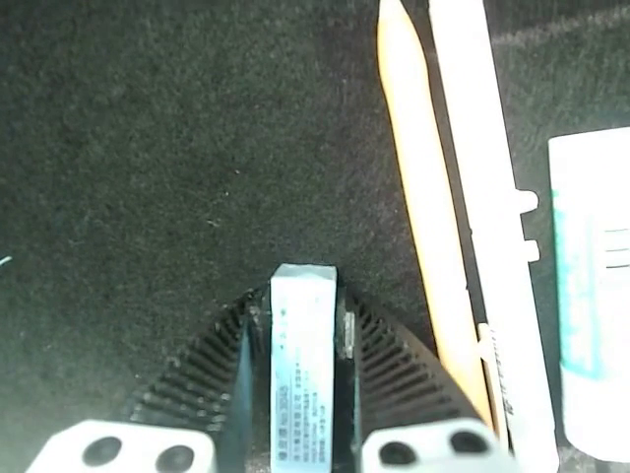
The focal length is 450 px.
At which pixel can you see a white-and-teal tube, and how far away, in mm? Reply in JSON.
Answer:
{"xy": [591, 267], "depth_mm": 114}

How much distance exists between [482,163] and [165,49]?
85mm

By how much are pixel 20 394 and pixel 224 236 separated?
8.1cm

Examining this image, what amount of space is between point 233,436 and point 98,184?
0.076 meters

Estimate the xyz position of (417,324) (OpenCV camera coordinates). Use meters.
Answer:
(0.030, 0.026, 0.123)

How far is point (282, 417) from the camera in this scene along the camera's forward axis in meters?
0.116

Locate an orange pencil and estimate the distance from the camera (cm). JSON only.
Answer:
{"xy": [417, 177], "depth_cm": 11.0}

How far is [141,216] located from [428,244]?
7.7cm

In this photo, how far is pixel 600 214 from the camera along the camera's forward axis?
112 mm

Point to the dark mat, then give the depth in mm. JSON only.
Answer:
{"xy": [128, 148], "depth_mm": 120}

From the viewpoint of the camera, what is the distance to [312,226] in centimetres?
12.1

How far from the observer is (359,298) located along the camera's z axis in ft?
0.391

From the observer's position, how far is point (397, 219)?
11.9 centimetres

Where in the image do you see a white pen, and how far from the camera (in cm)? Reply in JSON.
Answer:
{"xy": [481, 168], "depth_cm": 10.9}

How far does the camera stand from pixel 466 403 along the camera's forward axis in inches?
3.34

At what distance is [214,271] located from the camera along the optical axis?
0.124 m

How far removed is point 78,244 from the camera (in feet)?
0.412

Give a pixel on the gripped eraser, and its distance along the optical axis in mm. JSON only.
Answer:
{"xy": [302, 365], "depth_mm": 114}

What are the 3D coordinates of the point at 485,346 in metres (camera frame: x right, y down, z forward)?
(0.047, 0.031, 0.120)

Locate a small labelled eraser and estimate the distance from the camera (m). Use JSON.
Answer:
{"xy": [300, 394], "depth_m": 0.115}
